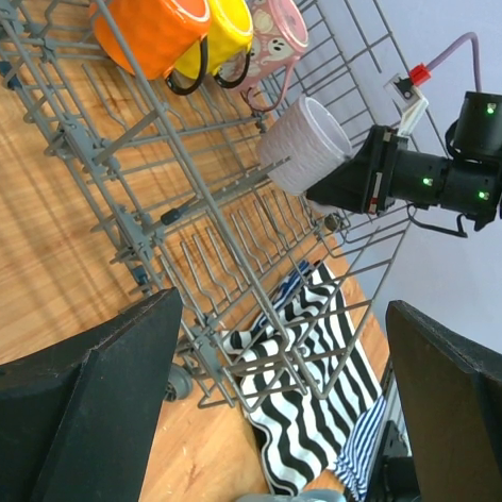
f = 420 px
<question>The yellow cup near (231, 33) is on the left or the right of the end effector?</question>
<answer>Left, I think.</answer>
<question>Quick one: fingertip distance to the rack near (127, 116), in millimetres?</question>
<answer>I'd put it at 387 millimetres.</answer>
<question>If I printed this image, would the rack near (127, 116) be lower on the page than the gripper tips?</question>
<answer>No.</answer>
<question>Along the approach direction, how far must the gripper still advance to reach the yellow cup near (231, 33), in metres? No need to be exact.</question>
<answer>0.39 metres ahead.</answer>
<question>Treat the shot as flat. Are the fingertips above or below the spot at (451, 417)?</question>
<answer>In the shot, the fingertips are above the spot at (451, 417).</answer>
